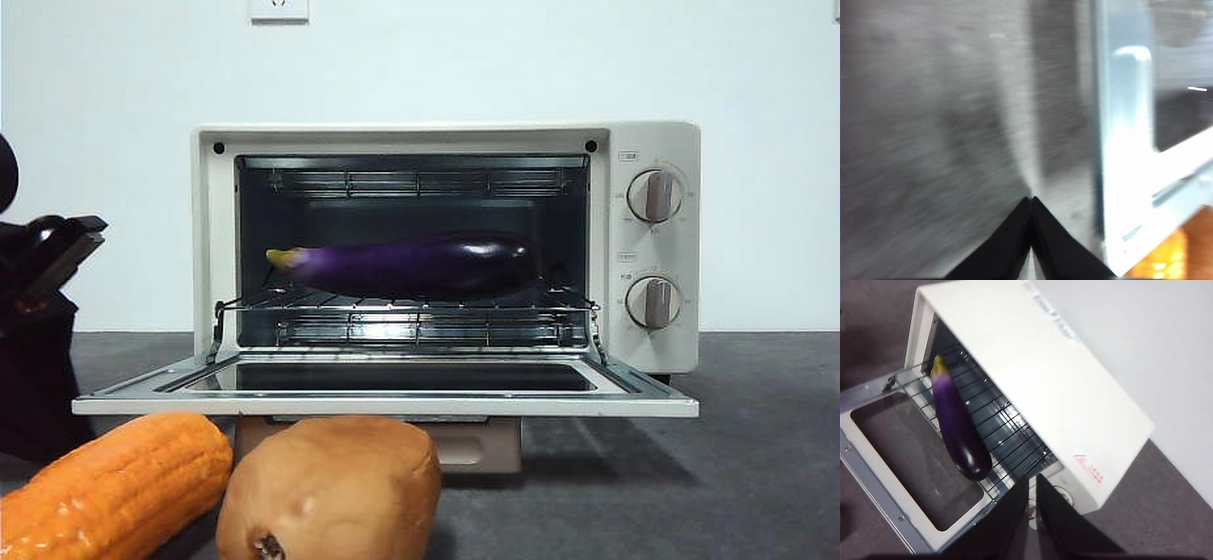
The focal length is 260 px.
Prompt: From where the camera stands, is point (1112, 442) or point (853, 349) closer?
Response: Point (1112, 442).

Prompt: Estimate the real-world distance between point (1070, 534) and the eggplant at (958, 426).
Response: 12.0 inches.

Prompt: Can you measure point (992, 353) to point (1092, 424)?
Response: 6.6 inches.

Prompt: Is point (1070, 534) more remote from the camera than the eggplant at (958, 426)? True or false?
Response: False.

Prompt: Estimate how far point (1112, 442) lies from point (1025, 369) in the physical scene.
Response: 6.3 inches.

Prompt: Point (1058, 403) is how far from point (853, 349)?
Response: 15.3 inches.

Prompt: In this picture, how far from the camera is point (992, 353)?
Response: 13.5 inches.

